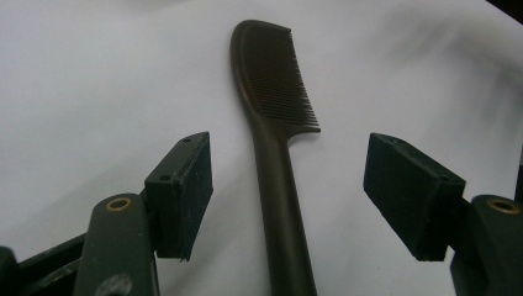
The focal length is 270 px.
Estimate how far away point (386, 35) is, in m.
0.266
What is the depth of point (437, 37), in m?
0.291
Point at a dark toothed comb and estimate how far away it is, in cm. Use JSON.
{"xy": [265, 70], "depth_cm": 18.5}
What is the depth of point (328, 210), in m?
0.153
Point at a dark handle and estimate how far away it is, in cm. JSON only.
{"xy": [288, 252], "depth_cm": 11.8}
